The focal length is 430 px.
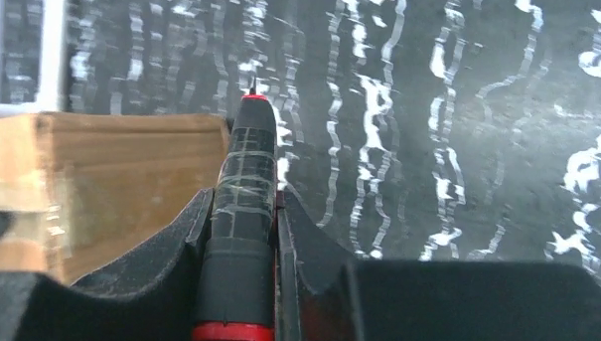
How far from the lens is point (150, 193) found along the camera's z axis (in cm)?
33.8

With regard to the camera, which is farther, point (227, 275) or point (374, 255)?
point (374, 255)

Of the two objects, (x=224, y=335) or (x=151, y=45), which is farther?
(x=151, y=45)

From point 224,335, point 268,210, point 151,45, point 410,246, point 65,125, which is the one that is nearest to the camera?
point 224,335

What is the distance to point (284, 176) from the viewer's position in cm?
42.3

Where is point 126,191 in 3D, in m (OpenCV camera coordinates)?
(-0.131, 0.016, 0.315)

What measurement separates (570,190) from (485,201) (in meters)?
0.055

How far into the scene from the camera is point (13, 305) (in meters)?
0.034

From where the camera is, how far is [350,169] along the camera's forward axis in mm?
389

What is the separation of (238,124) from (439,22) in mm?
255

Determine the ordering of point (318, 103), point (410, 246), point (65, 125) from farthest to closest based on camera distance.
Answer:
point (318, 103)
point (410, 246)
point (65, 125)

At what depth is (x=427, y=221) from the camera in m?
0.357

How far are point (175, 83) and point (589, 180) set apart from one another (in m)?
0.407

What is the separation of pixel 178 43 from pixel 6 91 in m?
0.423

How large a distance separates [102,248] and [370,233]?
216 mm

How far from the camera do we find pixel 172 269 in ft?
0.261

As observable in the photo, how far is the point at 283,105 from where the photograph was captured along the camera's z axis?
42.2 centimetres

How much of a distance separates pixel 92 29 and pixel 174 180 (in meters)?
0.349

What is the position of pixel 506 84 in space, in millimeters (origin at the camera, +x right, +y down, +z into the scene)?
(151, -64, 326)

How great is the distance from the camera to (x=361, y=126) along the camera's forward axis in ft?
1.256

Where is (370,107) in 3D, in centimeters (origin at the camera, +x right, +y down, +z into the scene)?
(6.0, -5.5, 37.8)

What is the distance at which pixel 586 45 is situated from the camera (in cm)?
30.2
